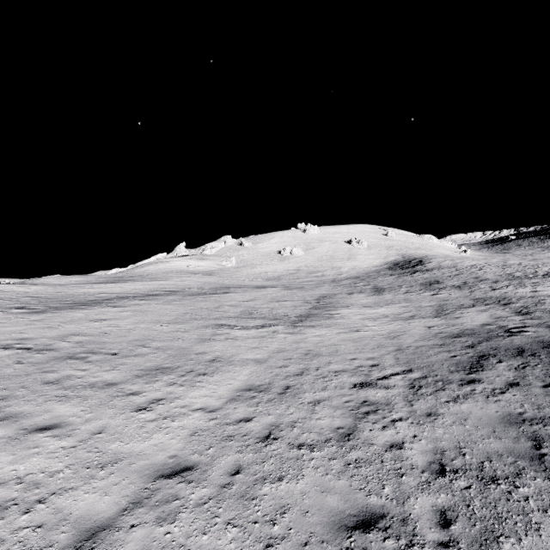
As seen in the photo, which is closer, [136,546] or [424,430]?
[136,546]

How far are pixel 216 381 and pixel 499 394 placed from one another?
972 centimetres

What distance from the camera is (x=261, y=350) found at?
46.5 feet

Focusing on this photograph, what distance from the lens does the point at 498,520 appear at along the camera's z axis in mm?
4859

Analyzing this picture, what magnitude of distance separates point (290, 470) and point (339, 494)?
1160 millimetres

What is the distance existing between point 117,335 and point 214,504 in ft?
41.2

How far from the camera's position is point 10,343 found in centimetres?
1349

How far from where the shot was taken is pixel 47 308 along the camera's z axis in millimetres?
21812

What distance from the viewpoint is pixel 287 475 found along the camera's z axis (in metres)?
6.07

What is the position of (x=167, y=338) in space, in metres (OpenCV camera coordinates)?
(-6.02, 3.53, 15.35)

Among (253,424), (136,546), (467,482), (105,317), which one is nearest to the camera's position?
(136,546)

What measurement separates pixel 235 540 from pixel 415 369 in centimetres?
938

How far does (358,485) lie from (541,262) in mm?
57504

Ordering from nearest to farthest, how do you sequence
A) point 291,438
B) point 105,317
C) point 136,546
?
point 136,546 → point 291,438 → point 105,317

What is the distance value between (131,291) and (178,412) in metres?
27.5

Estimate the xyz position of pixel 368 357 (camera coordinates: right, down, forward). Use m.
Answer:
(4.37, 3.89, 12.89)

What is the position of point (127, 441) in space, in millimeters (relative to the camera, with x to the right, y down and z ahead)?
(-3873, 4370, 7227)

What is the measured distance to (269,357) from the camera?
1330 centimetres

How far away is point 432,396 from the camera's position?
30.1 ft

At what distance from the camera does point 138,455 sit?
22.1ft

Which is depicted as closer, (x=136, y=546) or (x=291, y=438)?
(x=136, y=546)

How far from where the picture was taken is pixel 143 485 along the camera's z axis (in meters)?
5.92

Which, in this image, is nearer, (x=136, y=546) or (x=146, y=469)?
(x=136, y=546)
